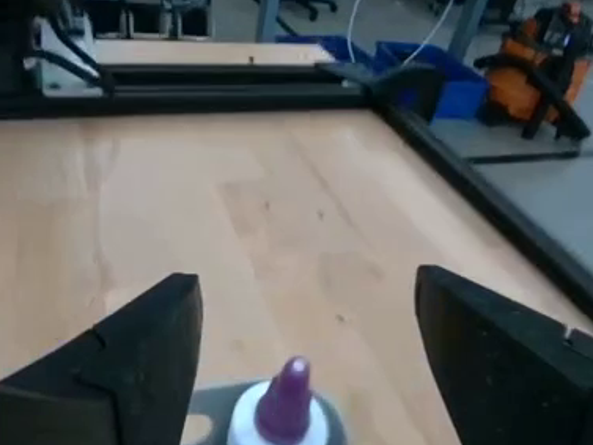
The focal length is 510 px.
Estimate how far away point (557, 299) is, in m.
0.350
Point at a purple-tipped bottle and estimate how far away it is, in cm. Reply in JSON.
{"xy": [285, 419], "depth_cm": 13.3}
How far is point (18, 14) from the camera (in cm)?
39.3
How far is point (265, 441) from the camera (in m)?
0.137
